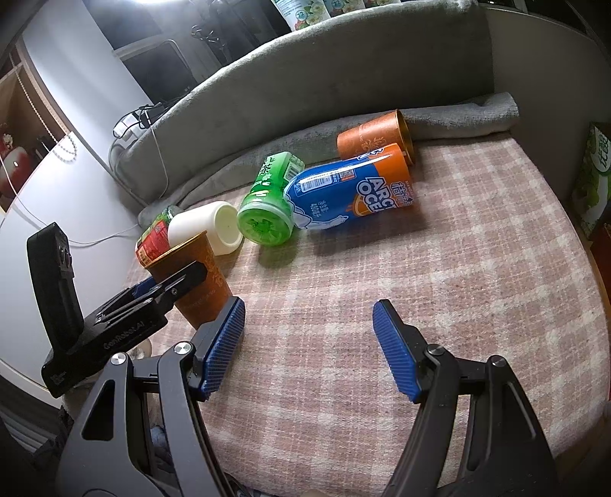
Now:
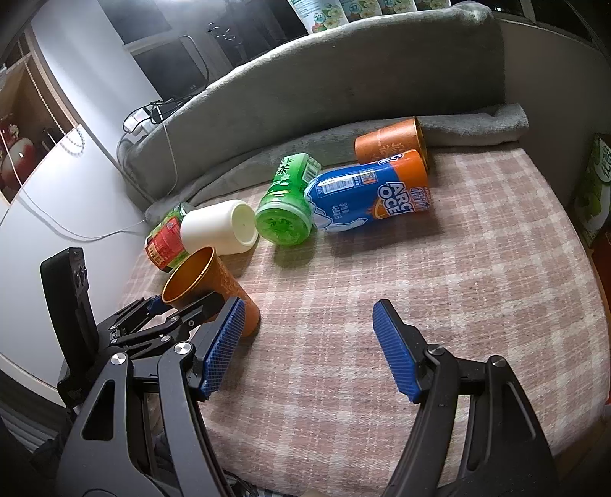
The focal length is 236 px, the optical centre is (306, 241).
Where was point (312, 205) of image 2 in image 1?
[292, 204]
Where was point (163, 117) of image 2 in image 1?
[151, 122]
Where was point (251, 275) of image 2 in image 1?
[236, 276]
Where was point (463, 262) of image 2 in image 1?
[449, 259]
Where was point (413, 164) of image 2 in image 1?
[394, 158]
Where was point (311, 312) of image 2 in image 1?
[292, 313]
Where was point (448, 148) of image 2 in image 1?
[435, 141]
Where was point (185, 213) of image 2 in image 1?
[172, 216]
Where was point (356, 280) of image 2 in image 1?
[338, 279]
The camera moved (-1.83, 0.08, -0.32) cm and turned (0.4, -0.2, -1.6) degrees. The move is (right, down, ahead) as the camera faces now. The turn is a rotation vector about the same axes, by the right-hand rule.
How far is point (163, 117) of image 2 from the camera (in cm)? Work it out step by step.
Match in image 1: (151, 122)
Lens distortion: too large to triangulate
Depth: about 36.9 cm
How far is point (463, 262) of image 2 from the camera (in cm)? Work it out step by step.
Match in image 1: (449, 259)
Lens distortion: too large to triangulate
Depth: about 17.9 cm
